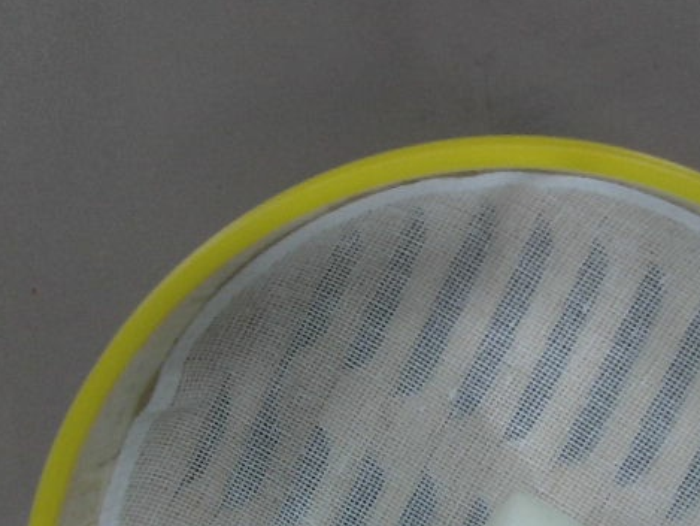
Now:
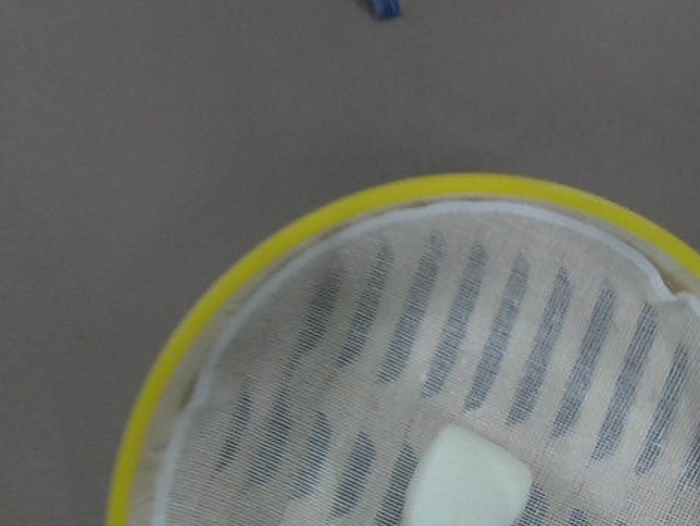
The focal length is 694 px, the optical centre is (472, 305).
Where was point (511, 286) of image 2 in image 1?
[581, 284]
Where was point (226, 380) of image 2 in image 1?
[198, 377]
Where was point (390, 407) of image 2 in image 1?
[407, 427]
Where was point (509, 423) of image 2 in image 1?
[561, 463]
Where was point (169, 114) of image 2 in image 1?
[152, 13]
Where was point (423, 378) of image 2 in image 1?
[453, 396]
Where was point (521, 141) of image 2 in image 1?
[610, 82]
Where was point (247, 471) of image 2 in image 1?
[221, 491]
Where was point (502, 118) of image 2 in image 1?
[587, 49]
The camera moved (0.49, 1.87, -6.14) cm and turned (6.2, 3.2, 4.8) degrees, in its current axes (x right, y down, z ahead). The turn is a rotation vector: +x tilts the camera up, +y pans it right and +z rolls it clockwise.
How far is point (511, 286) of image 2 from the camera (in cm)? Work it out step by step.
In image 1: (581, 284)
Lens distortion: small
With the camera's turn undone = (581, 284) rotated by (-6.2, -3.2, -4.8) degrees = (543, 352)
Shift in y = 352 - 286 = 66 px
Pixels from centre = 352 - 305 = 47 px
Depth = (focal length × move down - pixels from centre × move ahead) / shift = (694 × 1.87 - 47 × (-6.14)) / 66 = (1297.78 - (-288.58)) / 66 = 1586.36 / 66 = 24.0 cm
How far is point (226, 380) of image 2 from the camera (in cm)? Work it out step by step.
In image 1: (198, 377)
Lens distortion: small
With the camera's turn undone = (198, 377) rotated by (-6.2, -3.2, -4.8) degrees = (157, 482)
Shift in y = 482 - 380 = 102 px
Pixels from centre = 482 - 305 = 177 px
Depth = (focal length × move down - pixels from centre × move ahead) / shift = (694 × 1.87 - 177 × (-6.14)) / 102 = (1297.78 - (-1086.78)) / 102 = 2384.56 / 102 = 23.4 cm
